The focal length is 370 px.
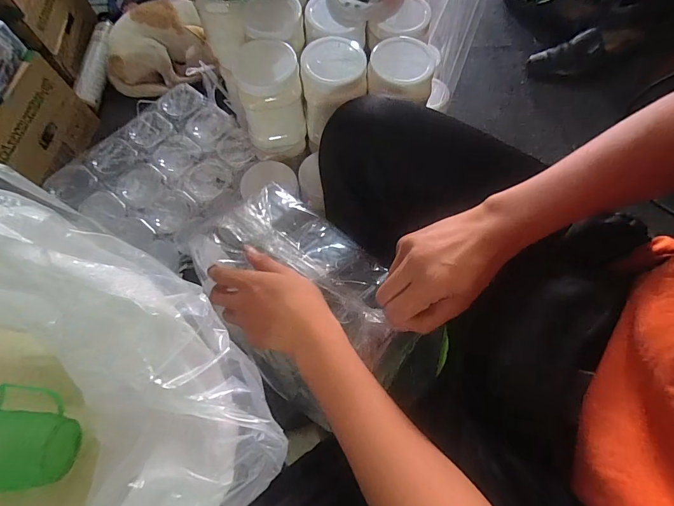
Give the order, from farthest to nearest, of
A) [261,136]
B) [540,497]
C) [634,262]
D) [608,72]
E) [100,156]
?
[608,72] > [100,156] > [261,136] > [634,262] > [540,497]

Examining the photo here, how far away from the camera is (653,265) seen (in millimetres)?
375

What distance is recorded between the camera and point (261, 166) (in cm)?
60.3

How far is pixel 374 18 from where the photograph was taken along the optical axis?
54.2 centimetres

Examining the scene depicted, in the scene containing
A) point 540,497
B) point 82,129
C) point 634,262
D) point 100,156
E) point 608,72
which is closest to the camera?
point 540,497

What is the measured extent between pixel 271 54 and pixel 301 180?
0.185 metres

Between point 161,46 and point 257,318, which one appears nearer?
point 257,318

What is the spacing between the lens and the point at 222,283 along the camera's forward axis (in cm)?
40.3

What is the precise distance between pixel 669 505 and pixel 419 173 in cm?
32.5

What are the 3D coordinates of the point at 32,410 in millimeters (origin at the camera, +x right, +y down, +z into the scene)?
(-322, 167, 390)

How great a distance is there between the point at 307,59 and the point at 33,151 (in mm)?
692

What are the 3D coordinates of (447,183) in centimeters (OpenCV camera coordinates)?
(12.4, -7.8, 41.0)

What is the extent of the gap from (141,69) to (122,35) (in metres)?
0.097

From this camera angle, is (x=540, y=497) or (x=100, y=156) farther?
(x=100, y=156)

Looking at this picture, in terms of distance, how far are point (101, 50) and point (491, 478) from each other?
120.9 cm

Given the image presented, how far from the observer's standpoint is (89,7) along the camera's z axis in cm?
103.4

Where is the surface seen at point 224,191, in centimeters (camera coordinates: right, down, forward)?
(-23.1, -12.6, 75.2)

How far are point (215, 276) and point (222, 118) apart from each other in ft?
1.814

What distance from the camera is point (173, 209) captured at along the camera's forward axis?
730mm

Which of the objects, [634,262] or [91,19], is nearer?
[634,262]

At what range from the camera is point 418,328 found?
0.331 m

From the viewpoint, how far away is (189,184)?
2.482 ft

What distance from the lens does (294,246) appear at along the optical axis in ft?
1.399
